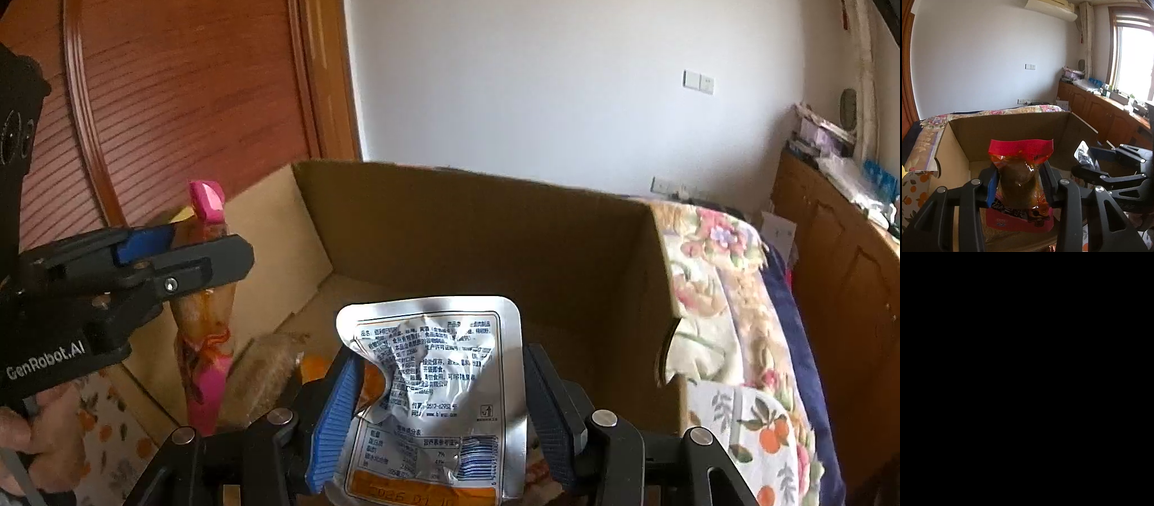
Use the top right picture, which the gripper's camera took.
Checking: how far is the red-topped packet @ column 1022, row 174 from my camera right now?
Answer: Approx. 9.7 cm.
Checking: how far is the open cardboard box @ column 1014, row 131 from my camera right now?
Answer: Approx. 27.2 cm.
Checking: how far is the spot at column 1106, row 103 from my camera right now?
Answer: Approx. 120.7 cm.
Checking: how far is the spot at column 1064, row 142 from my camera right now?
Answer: Approx. 33.3 cm.
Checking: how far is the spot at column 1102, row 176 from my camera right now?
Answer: Approx. 11.1 cm.
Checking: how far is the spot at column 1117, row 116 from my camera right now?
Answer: Approx. 107.3 cm.
